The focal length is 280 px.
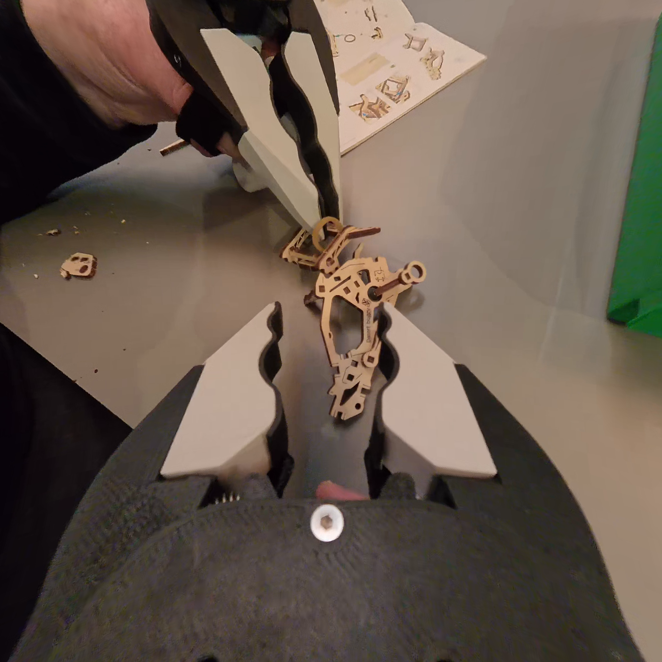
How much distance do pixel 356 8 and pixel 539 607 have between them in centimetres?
40.9

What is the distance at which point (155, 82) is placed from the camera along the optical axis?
14.2 centimetres

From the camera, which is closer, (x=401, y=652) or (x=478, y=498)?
(x=401, y=652)

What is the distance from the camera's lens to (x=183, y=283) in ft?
0.68

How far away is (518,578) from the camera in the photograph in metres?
0.04

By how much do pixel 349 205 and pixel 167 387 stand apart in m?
0.18

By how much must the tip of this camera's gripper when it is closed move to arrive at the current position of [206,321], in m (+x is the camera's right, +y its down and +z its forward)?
(-0.087, 0.009, 0.039)

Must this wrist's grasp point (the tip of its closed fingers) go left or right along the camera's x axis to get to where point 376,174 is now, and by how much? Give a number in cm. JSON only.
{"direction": "right", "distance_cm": 3.4}

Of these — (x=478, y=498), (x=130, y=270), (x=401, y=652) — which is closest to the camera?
(x=401, y=652)

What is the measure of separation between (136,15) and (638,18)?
353 millimetres

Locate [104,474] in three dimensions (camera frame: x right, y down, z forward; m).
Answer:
(-0.049, 0.031, 0.060)

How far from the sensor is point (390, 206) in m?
0.20

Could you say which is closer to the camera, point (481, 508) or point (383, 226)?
point (481, 508)

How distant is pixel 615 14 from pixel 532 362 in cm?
30.3

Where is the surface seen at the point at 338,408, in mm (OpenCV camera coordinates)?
(4, 41, 146)

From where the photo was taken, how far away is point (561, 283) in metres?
0.16

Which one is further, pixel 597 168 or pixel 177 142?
pixel 177 142

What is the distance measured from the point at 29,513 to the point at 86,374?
0.09 meters

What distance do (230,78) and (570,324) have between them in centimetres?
20.9

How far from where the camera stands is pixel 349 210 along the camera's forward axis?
20.3cm

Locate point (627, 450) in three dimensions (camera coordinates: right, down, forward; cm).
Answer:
(13.5, 5.5, 12.7)

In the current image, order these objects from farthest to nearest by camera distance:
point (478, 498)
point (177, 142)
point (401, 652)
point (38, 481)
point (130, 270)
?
point (177, 142) → point (130, 270) → point (38, 481) → point (478, 498) → point (401, 652)

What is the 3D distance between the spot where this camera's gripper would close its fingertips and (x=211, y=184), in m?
0.17

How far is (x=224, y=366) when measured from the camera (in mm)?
90

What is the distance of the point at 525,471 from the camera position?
62mm

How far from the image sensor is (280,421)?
72 millimetres

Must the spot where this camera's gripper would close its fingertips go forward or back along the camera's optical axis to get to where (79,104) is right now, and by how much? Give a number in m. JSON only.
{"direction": "forward", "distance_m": 0.026}
